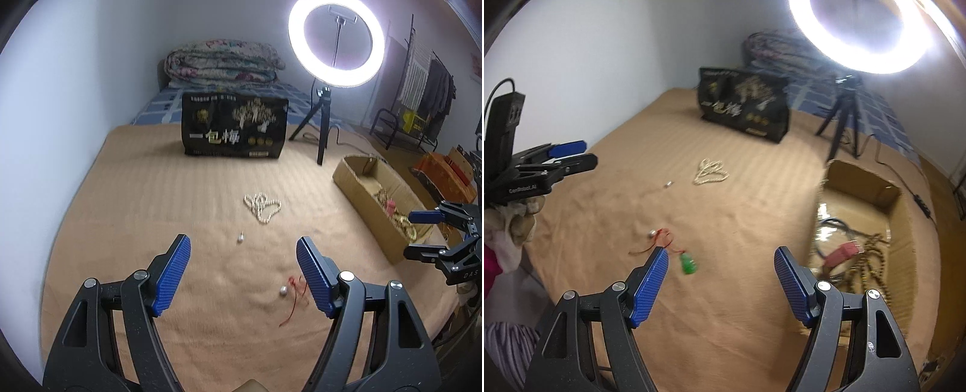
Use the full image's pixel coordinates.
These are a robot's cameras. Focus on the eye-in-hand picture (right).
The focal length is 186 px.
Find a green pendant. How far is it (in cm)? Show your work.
Position in the image: (688, 264)
Edge pixels: (686, 252), (690, 274)
Apparent span = sqrt((690 - 686)**2 + (274 - 252)**2) = 22 px
Actual span ~ 3.0 cm
Depth = focal length * actual span / apparent span = 186 * 3.0 / 22 = 25.4 cm
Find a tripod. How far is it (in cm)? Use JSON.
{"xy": [842, 121], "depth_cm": 28.5}
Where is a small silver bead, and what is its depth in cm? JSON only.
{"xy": [667, 184], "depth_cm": 32.9}
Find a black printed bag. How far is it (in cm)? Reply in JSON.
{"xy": [743, 104], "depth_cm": 37.6}
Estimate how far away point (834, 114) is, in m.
0.332
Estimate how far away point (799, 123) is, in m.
0.446
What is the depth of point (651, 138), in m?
0.432
